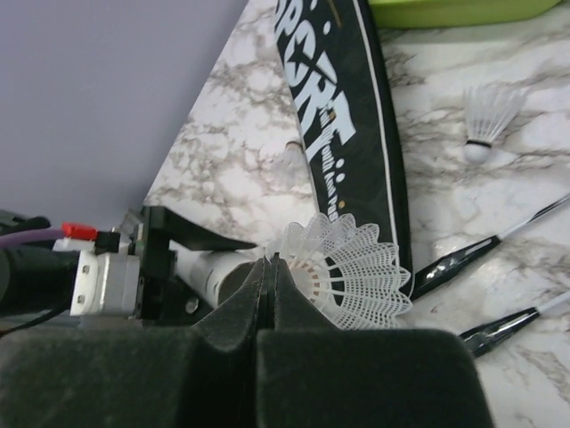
far object the point at (237, 159) vs the point at (508, 79): point at (237, 159)
further back: the point at (522, 258) or the point at (460, 39): point at (460, 39)
depth of the point at (63, 146) (cm): 72.1
the point at (503, 119) depth estimate (cm): 37.0
camera depth of the point at (514, 350) (cm): 32.6
real distance the point at (63, 146) to the point at (514, 350) (cm): 83.2
